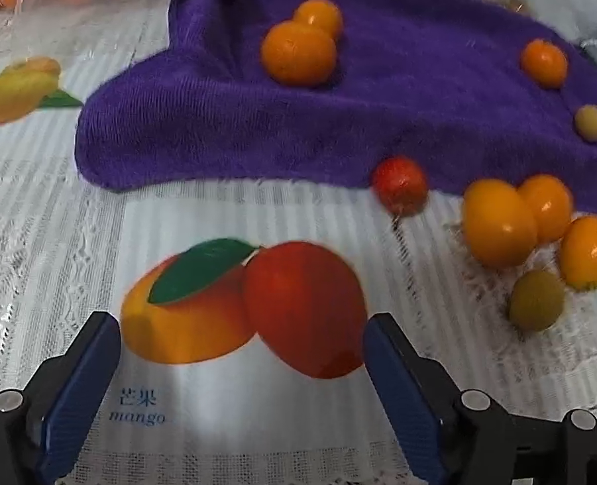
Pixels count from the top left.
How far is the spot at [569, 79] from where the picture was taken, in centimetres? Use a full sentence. Measured from the camera, the spot at [569, 79] is 28.3 centimetres away.
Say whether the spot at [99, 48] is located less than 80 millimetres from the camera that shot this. nope
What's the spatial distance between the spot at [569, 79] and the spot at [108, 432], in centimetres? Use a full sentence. The distance from the spot at [569, 79] to the spot at [108, 432] is 40.2 centimetres.
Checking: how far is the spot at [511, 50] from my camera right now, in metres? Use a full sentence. Looking through the camera, the spot at [511, 50] is about 0.299 metres away.
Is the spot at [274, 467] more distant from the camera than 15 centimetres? nope
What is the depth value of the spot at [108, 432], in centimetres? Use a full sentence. In this image, the depth of the spot at [108, 432] is roughly 10.0 centimetres.
